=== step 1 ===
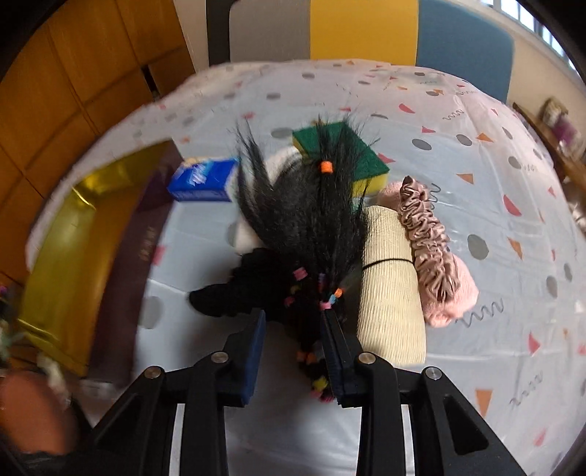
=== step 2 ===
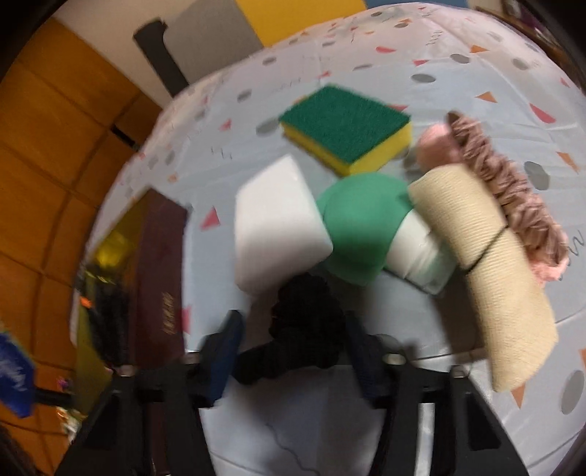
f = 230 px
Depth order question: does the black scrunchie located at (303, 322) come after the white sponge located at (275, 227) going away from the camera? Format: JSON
{"result": false}

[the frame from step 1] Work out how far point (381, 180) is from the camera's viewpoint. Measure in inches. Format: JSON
{"result_in": 8.1}

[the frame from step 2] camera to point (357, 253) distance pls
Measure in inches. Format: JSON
{"result_in": 4.5}

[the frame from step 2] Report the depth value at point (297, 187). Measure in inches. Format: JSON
{"result_in": 5.4}

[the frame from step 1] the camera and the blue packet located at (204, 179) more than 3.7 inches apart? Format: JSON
{"result": true}

